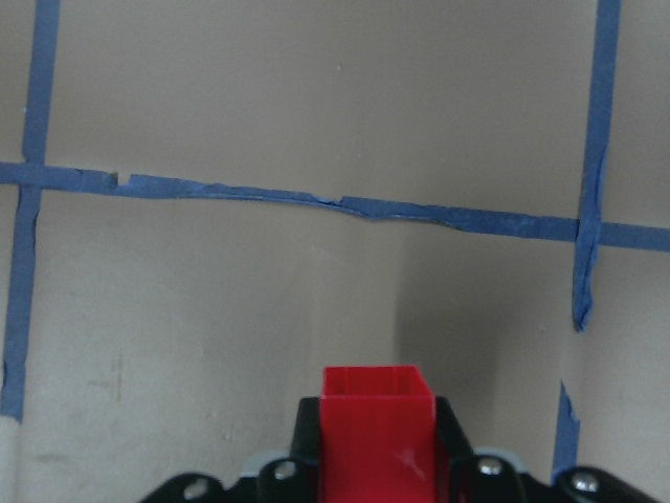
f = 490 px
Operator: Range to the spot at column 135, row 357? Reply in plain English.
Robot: From where the picture was taken, the spot at column 135, row 357 is about 8.2 inches away.
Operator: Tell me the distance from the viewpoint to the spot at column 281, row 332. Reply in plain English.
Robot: From the look of it, the spot at column 281, row 332 is 8.2 inches from the camera.
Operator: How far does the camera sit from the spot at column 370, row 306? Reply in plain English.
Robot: In camera coordinates, the spot at column 370, row 306 has a depth of 8.2 inches.
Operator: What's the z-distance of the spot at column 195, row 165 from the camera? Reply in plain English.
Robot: The camera depth at the spot at column 195, row 165 is 8.1 inches.
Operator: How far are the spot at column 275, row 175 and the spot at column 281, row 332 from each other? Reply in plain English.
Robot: The distance separating the spot at column 275, row 175 and the spot at column 281, row 332 is roughly 2.6 inches.
